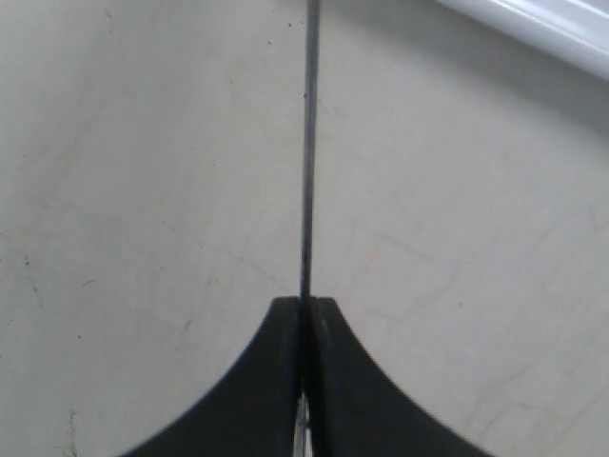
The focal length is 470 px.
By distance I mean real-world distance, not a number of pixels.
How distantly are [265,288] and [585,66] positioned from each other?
0.417 ft

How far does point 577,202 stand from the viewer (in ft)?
0.491

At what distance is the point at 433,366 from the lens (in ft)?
0.552

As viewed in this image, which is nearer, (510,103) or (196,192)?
(510,103)

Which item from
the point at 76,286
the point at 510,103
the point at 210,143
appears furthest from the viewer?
the point at 76,286

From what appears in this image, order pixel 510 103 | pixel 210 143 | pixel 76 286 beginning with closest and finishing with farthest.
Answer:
pixel 510 103, pixel 210 143, pixel 76 286

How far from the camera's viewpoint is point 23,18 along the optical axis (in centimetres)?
18.2

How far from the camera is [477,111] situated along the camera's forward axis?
15.2 centimetres

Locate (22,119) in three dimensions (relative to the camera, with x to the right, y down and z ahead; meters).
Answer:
(-0.112, -0.035, 0.189)

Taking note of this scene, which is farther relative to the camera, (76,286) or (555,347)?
(76,286)

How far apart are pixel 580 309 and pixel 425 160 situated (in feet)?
0.229

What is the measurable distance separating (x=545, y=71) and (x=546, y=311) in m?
0.077

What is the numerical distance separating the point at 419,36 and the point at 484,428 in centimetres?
13.7

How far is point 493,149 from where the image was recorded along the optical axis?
153 mm

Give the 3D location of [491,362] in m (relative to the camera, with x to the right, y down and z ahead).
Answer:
(0.065, 0.054, 0.163)

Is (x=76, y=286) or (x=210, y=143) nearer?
(x=210, y=143)

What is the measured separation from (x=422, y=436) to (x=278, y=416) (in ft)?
0.066

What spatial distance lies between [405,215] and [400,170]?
0.62 inches

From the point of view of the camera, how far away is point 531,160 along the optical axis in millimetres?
151

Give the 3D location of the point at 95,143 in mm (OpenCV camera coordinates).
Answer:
(-81, -25, 184)

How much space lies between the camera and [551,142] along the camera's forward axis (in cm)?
14.9

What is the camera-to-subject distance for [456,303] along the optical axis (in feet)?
0.534

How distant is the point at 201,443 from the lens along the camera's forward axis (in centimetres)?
6.0
